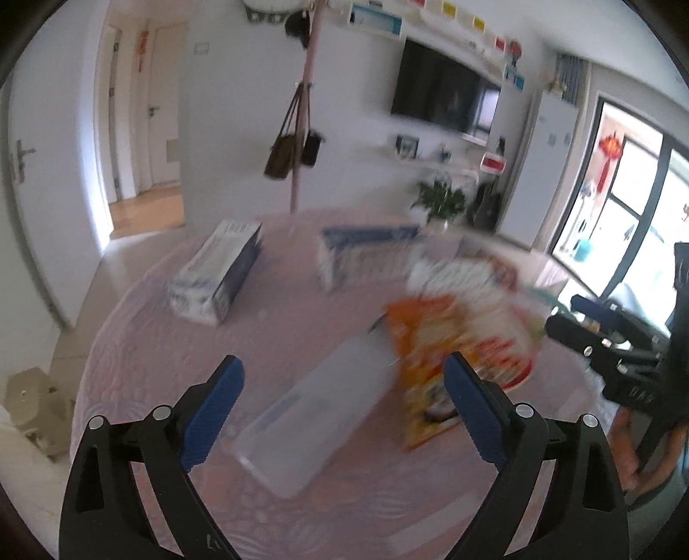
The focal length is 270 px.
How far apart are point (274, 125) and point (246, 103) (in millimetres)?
232

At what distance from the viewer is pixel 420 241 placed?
29.1cm

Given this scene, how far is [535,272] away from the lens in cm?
204.8

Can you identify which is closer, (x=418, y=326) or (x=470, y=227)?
(x=418, y=326)

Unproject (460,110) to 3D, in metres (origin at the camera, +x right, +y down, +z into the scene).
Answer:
(0.926, -1.389, 1.631)

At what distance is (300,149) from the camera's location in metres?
1.287

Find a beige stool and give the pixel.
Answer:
(30, 401)

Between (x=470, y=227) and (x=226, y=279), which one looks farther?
(x=470, y=227)

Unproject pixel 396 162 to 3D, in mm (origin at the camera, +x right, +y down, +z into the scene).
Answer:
(392, -927, 1824)

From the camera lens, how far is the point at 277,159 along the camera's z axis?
48.28 inches

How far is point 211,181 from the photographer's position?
142.7 centimetres

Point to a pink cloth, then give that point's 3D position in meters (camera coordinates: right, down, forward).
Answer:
(276,328), at (-0.061, 0.038, 0.228)

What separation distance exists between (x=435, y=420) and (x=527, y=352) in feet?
0.295

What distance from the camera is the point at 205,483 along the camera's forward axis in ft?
0.380

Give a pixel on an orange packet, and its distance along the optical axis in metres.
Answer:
(426,358), 0.175 metres

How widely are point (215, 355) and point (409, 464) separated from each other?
17.0 centimetres

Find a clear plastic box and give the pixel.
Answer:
[319, 414]

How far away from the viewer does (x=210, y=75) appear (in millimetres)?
1002

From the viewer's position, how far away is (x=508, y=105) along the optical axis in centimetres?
175.4

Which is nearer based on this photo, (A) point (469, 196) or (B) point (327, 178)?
(B) point (327, 178)
